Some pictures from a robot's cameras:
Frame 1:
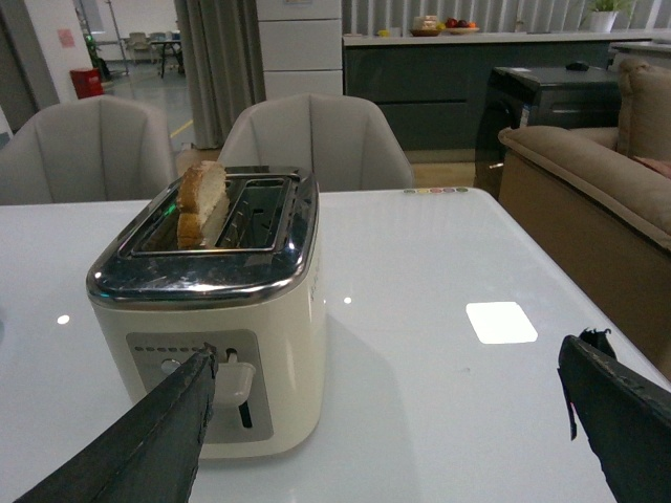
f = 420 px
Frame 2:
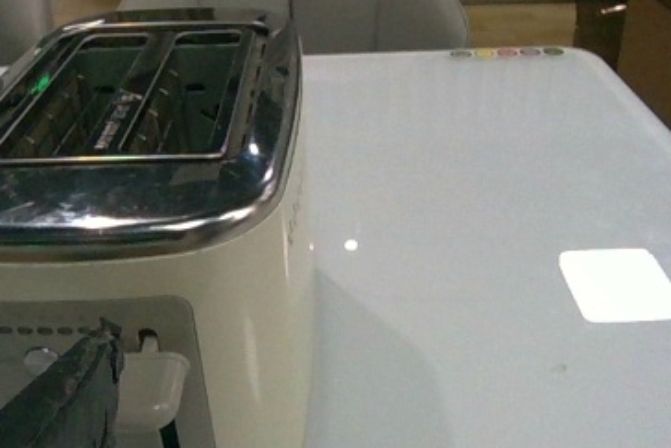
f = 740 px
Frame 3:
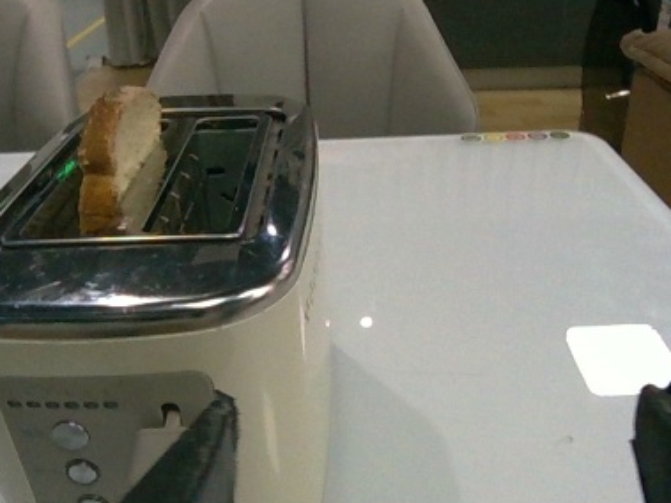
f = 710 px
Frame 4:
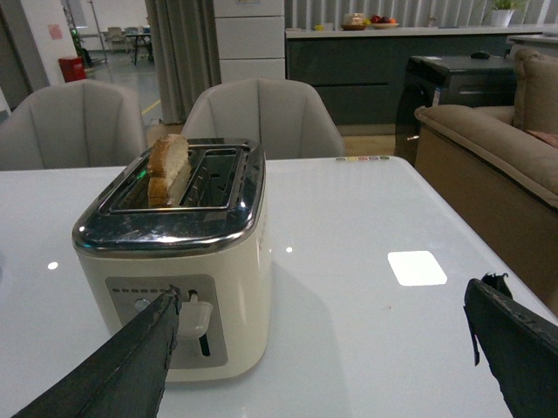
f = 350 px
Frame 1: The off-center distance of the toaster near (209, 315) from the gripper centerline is 9 cm to the left.
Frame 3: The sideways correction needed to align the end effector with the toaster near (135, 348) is 8 cm to the left.
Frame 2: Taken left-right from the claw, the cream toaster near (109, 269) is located 9 cm to the left.
